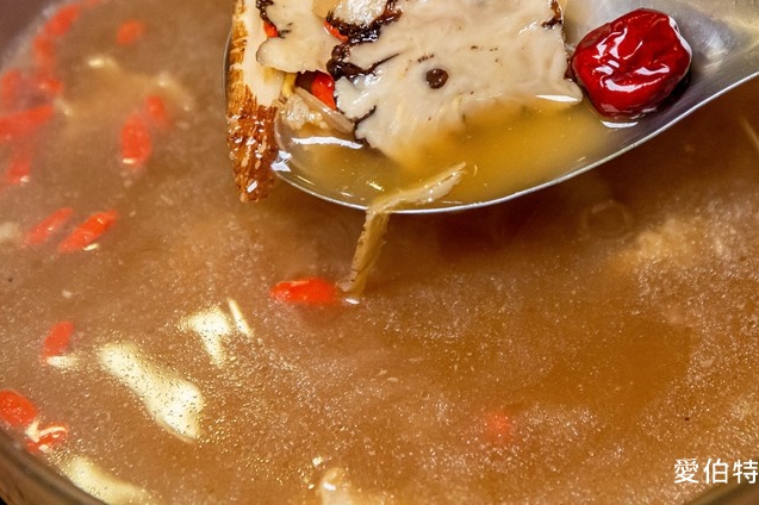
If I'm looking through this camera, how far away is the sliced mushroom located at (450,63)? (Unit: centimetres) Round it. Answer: 32 centimetres, roughly.
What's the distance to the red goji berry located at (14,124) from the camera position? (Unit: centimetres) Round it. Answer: I'd say 35 centimetres.
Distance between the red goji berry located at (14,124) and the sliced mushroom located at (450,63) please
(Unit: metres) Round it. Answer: approx 0.09 metres
